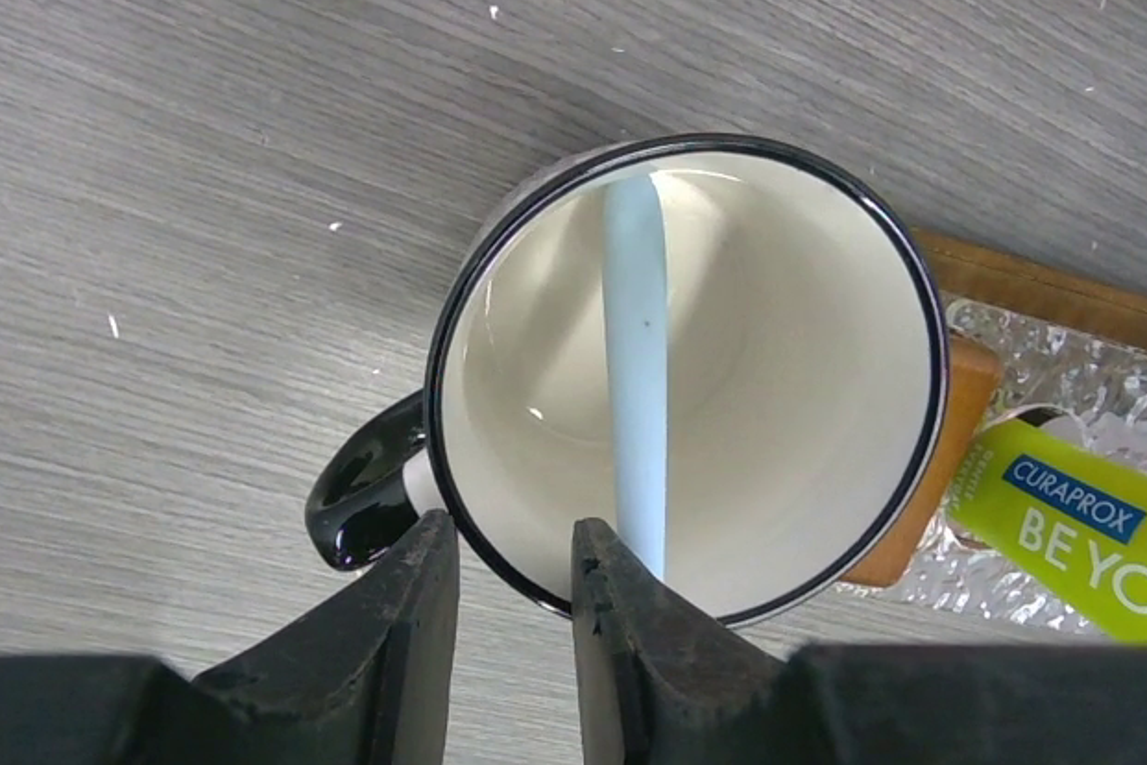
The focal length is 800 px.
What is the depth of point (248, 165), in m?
0.219
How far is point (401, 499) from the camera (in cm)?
15.9
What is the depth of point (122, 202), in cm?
21.6
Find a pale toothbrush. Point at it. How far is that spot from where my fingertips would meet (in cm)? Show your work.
Where the fingertips would meet: at (510, 529), depth ≈ 14.9 cm
Pale toothbrush: at (634, 355), depth ≈ 14.6 cm
Forward = object depth − fingertip depth = 14.6 − 14.9 = -0.3 cm
Right of the fingertips ≈ 2.3 cm
Down from the fingertips ≈ -3.2 cm
Straight-line distance = √(forward² + right² + down²) = √((-0.3)² + 2.3² + (-3.2)²) = 4.0 cm
